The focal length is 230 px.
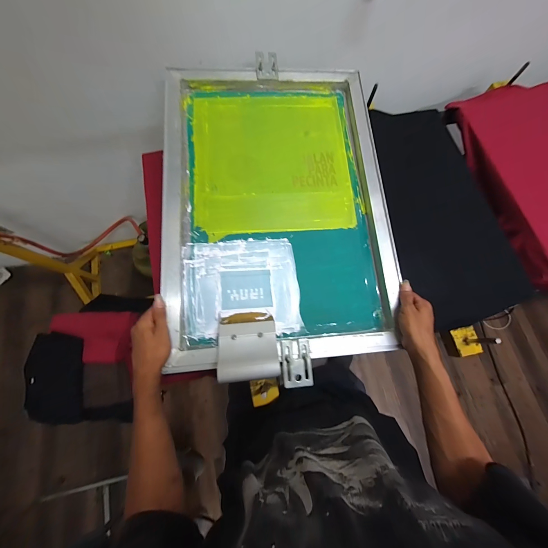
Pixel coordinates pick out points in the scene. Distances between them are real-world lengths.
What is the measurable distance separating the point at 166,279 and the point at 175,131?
330 millimetres

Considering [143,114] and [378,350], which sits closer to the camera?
[378,350]

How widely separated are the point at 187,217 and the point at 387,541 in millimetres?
528

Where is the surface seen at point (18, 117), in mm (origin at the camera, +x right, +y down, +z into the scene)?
(-1204, -736, 1104)

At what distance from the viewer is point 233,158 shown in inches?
21.23

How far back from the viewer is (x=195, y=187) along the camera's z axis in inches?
20.19

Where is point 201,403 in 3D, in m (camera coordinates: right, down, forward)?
(-0.376, 0.677, 1.220)

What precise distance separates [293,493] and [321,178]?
54.4cm

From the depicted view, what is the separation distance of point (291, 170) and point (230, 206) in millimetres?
166

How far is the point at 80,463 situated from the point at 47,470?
0.136 metres

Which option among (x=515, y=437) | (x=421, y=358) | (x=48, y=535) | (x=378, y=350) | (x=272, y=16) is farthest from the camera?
(x=515, y=437)

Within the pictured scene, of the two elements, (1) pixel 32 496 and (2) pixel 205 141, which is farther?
(1) pixel 32 496

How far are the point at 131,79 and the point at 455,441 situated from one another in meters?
1.649

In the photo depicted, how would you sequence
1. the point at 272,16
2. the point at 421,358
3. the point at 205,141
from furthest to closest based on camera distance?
the point at 272,16 > the point at 205,141 > the point at 421,358

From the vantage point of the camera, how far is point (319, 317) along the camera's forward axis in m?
0.472

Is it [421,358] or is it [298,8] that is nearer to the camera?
[421,358]

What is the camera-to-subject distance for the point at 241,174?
0.532m

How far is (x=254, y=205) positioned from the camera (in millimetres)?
518

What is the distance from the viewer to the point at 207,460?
1.131m

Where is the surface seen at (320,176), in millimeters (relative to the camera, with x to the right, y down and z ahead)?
(106, -226, 542)

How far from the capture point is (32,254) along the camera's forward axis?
99.1cm

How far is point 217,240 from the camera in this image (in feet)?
1.602

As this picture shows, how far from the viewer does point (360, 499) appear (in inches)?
8.48
